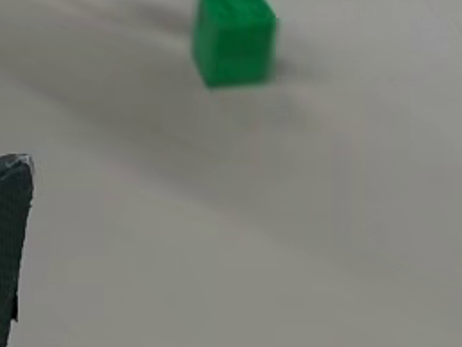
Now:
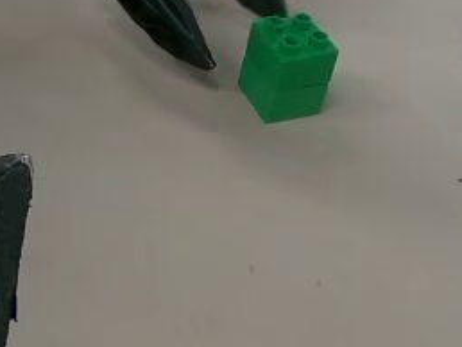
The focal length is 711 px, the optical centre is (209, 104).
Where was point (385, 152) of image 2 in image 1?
[359, 125]
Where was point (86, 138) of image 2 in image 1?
[62, 117]
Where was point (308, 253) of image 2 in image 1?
[278, 221]
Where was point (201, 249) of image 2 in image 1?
[172, 220]
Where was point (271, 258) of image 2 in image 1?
[241, 227]
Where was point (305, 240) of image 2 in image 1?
[275, 210]
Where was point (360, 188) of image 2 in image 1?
[332, 159]
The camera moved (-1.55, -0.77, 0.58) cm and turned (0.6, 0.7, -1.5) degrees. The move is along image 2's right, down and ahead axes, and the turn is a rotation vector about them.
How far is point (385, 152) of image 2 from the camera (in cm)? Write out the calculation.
Same point in image 1: (359, 125)
Lens distortion: small
With the camera's turn undone = (359, 125) rotated by (-0.6, -0.7, 1.5) degrees = (349, 136)
Disparity in x = 349 − 385 = -36 px
Pixels from centre = 349 − 209 = 140 px
Depth = (focal length × move right − pixels from centre × move ahead) ÷ disparity = (711 × (-1.55) − 140 × 0.58) ÷ (-36) = (-1102.05 − 81.2) ÷ (-36) = -1183.25 ÷ (-36) = 32.9 cm
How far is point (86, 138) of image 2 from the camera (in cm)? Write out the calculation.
Same point in image 1: (62, 117)
Lens distortion: small
With the camera's turn undone = (62, 117) rotated by (-0.6, -0.7, 1.5) degrees = (52, 121)
Disparity in x = 52 − 86 = -34 px
Pixels from centre = 52 − 209 = -157 px
Depth = (focal length × move right − pixels from centre × move ahead) ÷ disparity = (711 × (-1.55) − (-157) × 0.58) ÷ (-34) = (-1102.05 − (-91.06)) ÷ (-34) = -1010.99 ÷ (-34) = 29.7 cm
